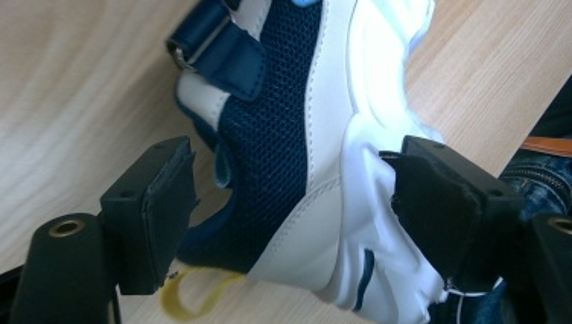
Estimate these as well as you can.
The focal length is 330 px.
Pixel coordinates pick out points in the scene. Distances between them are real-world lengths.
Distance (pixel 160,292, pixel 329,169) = 11.6 cm
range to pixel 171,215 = 8.4 cm
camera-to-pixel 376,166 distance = 10.5 cm
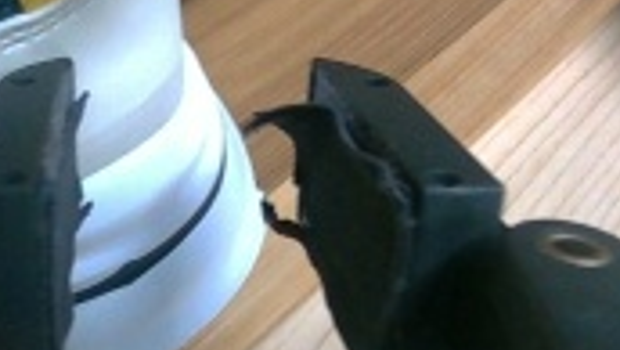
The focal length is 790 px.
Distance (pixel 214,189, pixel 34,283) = 5.0 cm
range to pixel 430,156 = 8.5 cm
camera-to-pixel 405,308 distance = 8.4 cm
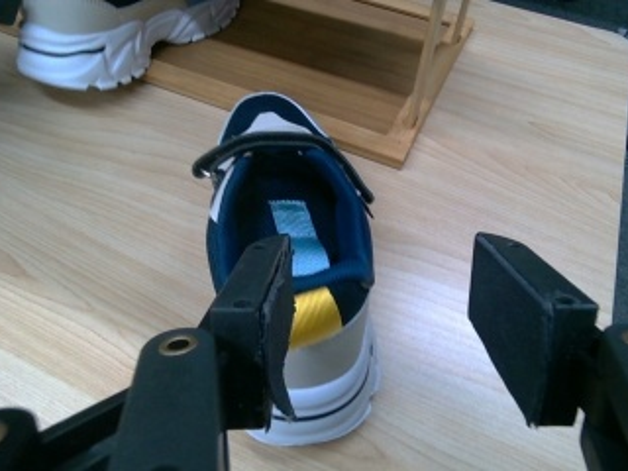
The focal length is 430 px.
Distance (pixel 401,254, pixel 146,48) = 27.9 cm
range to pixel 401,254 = 27.7 cm
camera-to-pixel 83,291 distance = 26.6 cm
